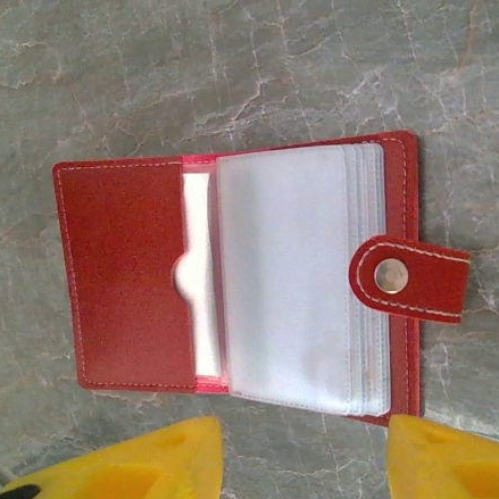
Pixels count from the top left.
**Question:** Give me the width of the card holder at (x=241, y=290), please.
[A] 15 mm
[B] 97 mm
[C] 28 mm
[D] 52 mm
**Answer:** B

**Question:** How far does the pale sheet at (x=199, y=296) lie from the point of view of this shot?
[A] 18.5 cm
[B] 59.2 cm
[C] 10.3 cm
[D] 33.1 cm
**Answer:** A

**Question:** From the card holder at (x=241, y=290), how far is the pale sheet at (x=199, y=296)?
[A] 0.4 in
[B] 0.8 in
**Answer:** B

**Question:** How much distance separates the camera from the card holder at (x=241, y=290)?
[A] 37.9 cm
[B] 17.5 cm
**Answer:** B

